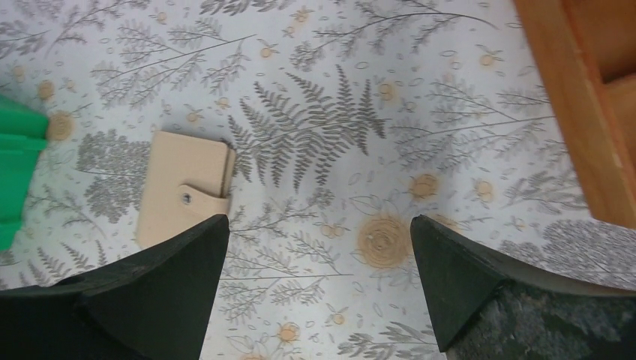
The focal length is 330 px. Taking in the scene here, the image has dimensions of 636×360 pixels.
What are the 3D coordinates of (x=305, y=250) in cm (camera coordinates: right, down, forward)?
(-1.3, 5.7, 27.9)

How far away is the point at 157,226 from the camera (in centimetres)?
28.3

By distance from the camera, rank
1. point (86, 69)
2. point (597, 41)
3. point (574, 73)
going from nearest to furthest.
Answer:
point (574, 73) < point (597, 41) < point (86, 69)

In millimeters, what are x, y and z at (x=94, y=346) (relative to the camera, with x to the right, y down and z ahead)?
(-45, 32, 64)

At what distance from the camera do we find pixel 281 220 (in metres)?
0.281

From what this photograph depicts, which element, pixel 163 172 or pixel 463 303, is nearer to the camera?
pixel 463 303

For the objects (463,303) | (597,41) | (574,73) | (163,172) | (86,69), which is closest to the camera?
(463,303)

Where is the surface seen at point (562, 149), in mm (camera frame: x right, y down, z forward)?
(179, -25, 238)

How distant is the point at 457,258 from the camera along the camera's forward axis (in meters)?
0.100

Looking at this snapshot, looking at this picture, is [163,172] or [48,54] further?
[48,54]

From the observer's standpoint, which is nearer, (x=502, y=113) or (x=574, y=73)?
(x=574, y=73)

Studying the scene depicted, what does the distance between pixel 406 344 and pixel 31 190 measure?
15.51 inches

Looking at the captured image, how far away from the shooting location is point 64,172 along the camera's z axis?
321 millimetres

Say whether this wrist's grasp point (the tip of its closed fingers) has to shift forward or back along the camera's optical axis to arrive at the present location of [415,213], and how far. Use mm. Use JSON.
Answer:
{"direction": "forward", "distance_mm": 111}

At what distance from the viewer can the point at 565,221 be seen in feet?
0.787

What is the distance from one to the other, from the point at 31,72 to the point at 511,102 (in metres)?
0.445

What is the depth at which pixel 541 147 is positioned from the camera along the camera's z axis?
240 mm

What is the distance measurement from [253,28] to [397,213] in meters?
0.198

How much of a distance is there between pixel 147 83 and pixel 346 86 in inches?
7.32

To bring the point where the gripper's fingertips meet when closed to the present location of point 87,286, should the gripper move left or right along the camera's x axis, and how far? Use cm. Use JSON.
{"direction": "left", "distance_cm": 5.0}

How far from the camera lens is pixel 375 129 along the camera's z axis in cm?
26.3

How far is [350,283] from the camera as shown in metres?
0.272

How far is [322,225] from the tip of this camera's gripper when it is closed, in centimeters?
12.6

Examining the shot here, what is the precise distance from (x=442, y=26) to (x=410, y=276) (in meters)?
0.198

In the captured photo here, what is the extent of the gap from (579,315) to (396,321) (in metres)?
0.233

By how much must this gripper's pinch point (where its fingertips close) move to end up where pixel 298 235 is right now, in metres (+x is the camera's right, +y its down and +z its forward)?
(-0.018, 0.026, 0.130)

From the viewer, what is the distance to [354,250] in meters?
0.271
